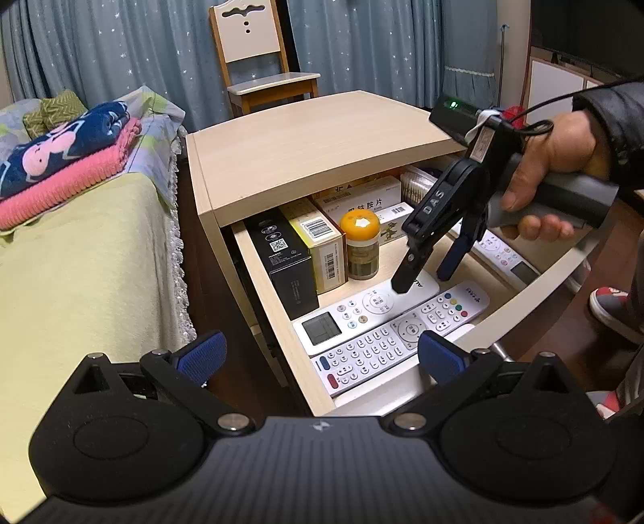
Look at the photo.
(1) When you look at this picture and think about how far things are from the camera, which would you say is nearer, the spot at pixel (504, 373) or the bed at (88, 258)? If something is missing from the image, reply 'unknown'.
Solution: the spot at pixel (504, 373)
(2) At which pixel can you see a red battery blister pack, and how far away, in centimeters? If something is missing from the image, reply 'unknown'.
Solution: unknown
